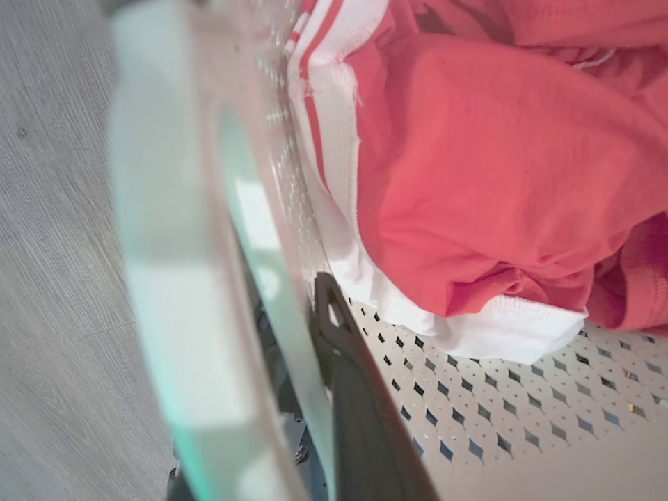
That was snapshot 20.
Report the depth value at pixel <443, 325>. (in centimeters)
Somewhere near 17.2 centimeters.
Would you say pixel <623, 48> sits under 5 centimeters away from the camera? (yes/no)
No.
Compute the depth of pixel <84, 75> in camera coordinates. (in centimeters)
I'd say 29.1 centimeters.
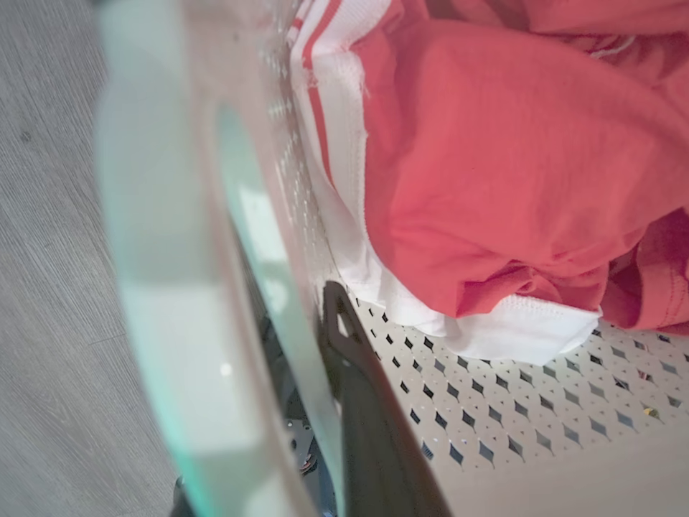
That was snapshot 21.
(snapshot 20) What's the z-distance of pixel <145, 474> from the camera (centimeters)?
Estimated at 49.8 centimeters.
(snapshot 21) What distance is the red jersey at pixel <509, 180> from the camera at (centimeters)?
Depth: 13.6 centimeters.
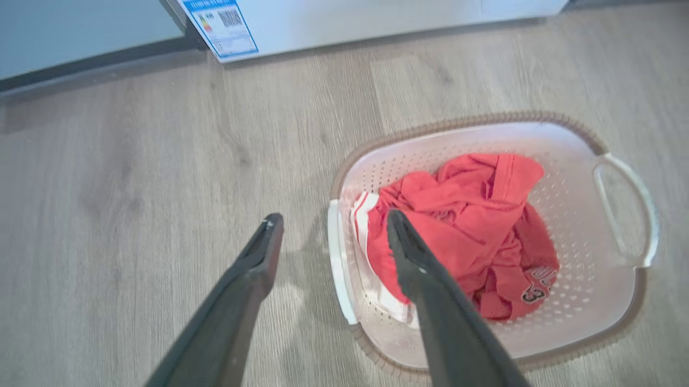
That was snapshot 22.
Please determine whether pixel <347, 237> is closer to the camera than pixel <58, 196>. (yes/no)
Yes.
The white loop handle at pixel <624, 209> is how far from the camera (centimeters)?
Maybe 39.2 centimeters.
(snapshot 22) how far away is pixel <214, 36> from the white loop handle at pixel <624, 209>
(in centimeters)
Estimated: 68.8 centimeters.
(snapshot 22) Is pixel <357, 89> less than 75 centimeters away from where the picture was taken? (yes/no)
Yes.
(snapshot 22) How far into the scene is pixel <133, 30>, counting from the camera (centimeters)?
I'd estimate 36.9 centimeters.
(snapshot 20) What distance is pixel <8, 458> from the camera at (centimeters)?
45.1 centimeters or so.
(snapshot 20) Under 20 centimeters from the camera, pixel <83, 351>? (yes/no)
No.
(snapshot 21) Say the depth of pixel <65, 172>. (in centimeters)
It's 32.2 centimeters away.
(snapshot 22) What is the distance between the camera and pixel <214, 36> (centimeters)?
The depth is 39.0 centimeters.
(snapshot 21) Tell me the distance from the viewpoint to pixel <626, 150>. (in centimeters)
13.1 centimeters from the camera.
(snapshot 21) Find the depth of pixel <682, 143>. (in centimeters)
That's 12.7 centimeters.
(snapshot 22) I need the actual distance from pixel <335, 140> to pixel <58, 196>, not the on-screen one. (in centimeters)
They're about 50.2 centimeters apart.
